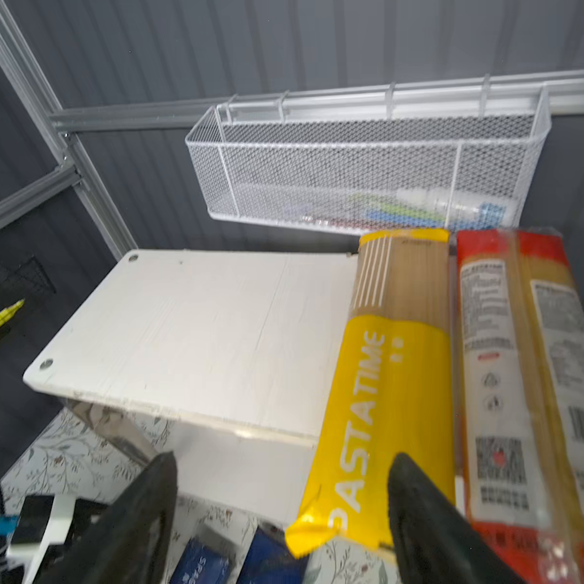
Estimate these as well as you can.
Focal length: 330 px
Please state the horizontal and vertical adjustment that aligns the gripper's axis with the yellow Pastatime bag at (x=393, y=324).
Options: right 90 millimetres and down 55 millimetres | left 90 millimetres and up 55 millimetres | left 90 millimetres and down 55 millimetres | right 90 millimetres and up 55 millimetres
right 90 millimetres and down 55 millimetres
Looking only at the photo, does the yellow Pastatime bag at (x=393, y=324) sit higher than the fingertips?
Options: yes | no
yes
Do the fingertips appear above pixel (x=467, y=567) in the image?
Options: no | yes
yes
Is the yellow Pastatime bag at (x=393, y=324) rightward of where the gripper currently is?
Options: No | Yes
Yes
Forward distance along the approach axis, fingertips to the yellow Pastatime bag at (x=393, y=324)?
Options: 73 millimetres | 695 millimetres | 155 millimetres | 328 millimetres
155 millimetres
